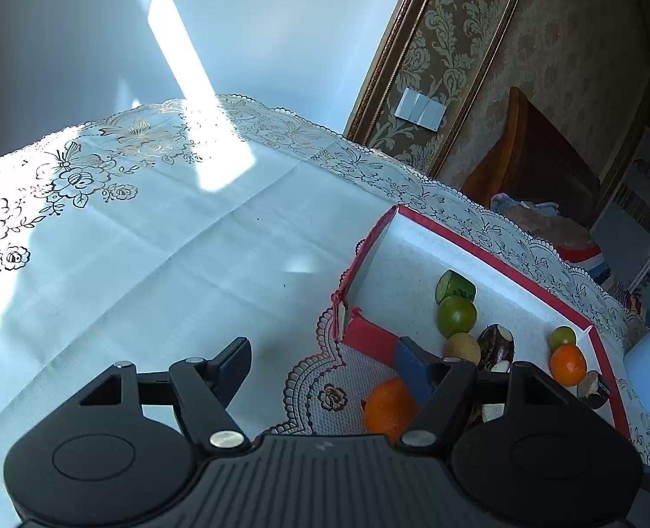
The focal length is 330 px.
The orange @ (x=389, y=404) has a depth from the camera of 154 millimeters.
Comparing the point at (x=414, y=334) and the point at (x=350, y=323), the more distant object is the point at (x=414, y=334).
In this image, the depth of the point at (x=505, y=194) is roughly 1075 millimeters.
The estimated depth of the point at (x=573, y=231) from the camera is 1313 millimeters.
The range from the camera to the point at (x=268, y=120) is 535 millimeters.
